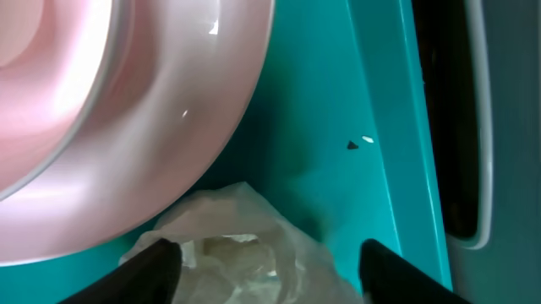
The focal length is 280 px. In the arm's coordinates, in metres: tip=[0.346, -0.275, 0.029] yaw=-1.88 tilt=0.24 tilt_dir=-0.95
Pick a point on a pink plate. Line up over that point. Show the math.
Pink plate: pixel (158, 125)
Going straight down, the gripper lands at: (267, 243)
Gap right in the picture ≈ -0.038 m
Gap up in the picture ≈ 0.040 m
Picture right, in the arm's axes = (cos(yaw), sin(yaw)) = (cos(-1.88), sin(-1.88)) = (-0.304, -0.953)
Picture up, in the arm's axes = (-sin(yaw), cos(yaw)) = (0.953, -0.304)
Move = gap right × picture right + gap up × picture up = -0.038 × (-0.304, -0.953) + 0.040 × (0.953, -0.304) = (0.050, 0.024) m
New position = tip + move = (0.346, -0.275) + (0.050, 0.024) = (0.396, -0.251) m
Length of the move = √(0.050² + 0.024²) = 0.055 m
Lined up to begin with (within 0.02 m)? 0.055 ≥ 0.02, so no
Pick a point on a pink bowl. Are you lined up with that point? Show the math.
Pink bowl: pixel (49, 66)
Going straight down, the gripper lands at: (267, 243)
Gap right in the picture ≈ -0.073 m
Gap up in the picture ≈ 0.061 m
Picture right, in the arm's axes = (cos(yaw), sin(yaw)) = (cos(-1.88), sin(-1.88)) = (-0.304, -0.953)
Picture up, in the arm's axes = (-sin(yaw), cos(yaw)) = (0.953, -0.304)
Move = gap right × picture right + gap up × picture up = -0.073 × (-0.304, -0.953) + 0.061 × (0.953, -0.304) = (0.080, 0.051) m
New position = tip + move = (0.346, -0.275) + (0.080, 0.051) = (0.426, -0.224) m
Length of the move = √(0.080² + 0.051²) = 0.095 m
Lined up (within 0.02 m)? 0.095 ≥ 0.02, so no
